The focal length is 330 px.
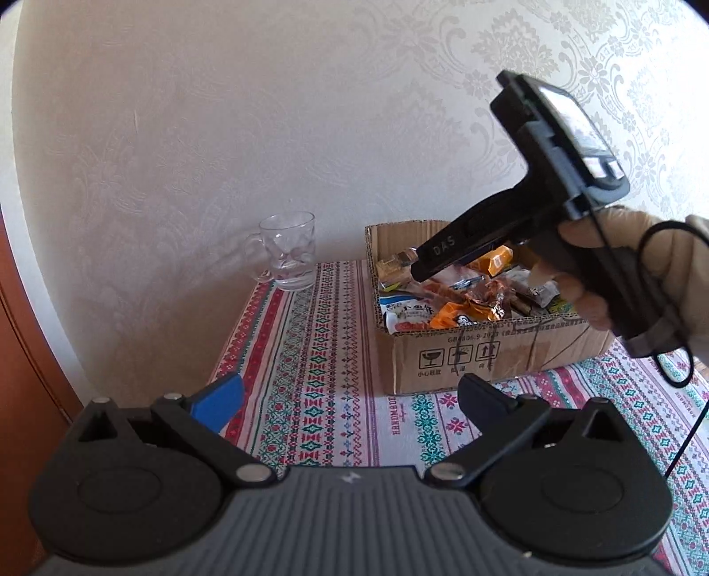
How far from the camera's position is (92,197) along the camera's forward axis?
1.478ft

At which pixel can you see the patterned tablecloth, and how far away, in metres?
(309,376), 0.311 metres

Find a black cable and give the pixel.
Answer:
(685, 444)

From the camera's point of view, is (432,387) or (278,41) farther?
(278,41)

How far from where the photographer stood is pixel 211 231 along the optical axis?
501mm

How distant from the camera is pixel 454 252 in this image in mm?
195

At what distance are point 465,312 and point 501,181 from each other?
0.961 feet

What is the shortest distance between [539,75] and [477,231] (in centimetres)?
45.4

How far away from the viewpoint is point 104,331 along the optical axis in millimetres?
585

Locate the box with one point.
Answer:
[465,355]

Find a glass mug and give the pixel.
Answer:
(290,253)

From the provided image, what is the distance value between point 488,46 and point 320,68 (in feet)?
0.864

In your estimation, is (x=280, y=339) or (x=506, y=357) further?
(x=280, y=339)

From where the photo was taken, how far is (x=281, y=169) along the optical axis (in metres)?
0.461

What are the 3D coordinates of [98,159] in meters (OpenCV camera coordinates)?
(-0.448, -0.244, 0.420)

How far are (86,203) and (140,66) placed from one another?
0.890ft

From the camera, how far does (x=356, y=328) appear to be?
37.7 centimetres

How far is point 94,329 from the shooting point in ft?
1.907

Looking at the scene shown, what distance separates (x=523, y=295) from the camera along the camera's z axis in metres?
0.336

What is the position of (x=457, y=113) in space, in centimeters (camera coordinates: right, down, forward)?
(16.0, -27.7, 42.5)

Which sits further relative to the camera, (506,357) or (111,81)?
(111,81)
